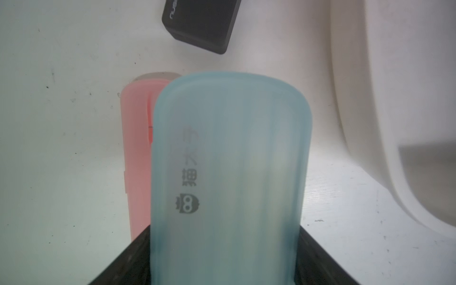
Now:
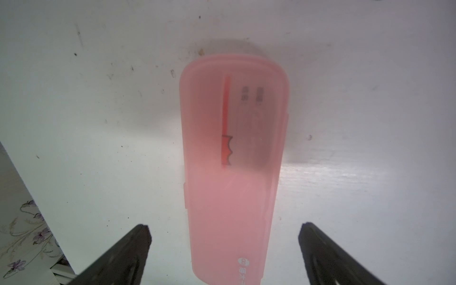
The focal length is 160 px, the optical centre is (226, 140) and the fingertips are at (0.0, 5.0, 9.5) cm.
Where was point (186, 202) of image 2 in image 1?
[126, 188]
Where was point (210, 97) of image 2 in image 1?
[140, 104]
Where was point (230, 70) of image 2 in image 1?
[152, 88]
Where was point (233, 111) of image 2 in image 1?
[154, 110]
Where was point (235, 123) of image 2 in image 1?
[156, 117]
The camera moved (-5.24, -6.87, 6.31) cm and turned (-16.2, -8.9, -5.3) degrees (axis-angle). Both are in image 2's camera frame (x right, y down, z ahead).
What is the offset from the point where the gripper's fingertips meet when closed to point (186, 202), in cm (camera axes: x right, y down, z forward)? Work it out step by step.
In image 1: (126, 188)
Lens distortion: small
Corrected for the turn = (126, 188) rotated by (16.2, 8.9, 5.3) degrees = (159, 132)
Disparity in y = 132 - 202 = -70 px
Pixels from centre = 132 - 140 = -8 px
Depth = (focal length * move down - pixels from centre * move ahead) / disparity = (160 * (-6.87) - (-8) * 6.31) / (-70) = (-1099.2 - (-50.48)) / (-70) = -1048.72 / (-70) = 15.0 cm
Right of the camera ≈ -3.7 cm
Down from the camera ≈ 5.4 cm
From the fingertips = (right, down, depth) - fingertips = (-3.7, 5.4, 15.0) - (0.0, 5.0, 9.5) = (-3.7, 0.4, 5.5) cm
Between the fingers? no
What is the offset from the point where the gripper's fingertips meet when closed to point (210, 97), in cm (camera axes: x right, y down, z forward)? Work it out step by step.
In image 1: (140, 104)
Lens distortion: small
Corrected for the turn = (140, 104) rotated by (16.2, 8.9, 5.3) degrees = (168, 49)
Disparity in y = 49 - 97 = -48 px
Pixels from centre = 49 - 140 = -91 px
Depth = (focal length * move down - pixels from centre * move ahead) / disparity = (160 * (-6.87) - (-91) * 6.31) / (-48) = (-1099.2 - (-574.21)) / (-48) = -524.99 / (-48) = 10.9 cm
Right of the camera ≈ -1.1 cm
Down from the camera ≈ -2.8 cm
From the fingertips = (right, down, depth) - fingertips = (-1.1, -2.8, 10.9) - (0.0, 5.0, 9.5) = (-1.1, -7.8, 1.4) cm
Between the fingers? no
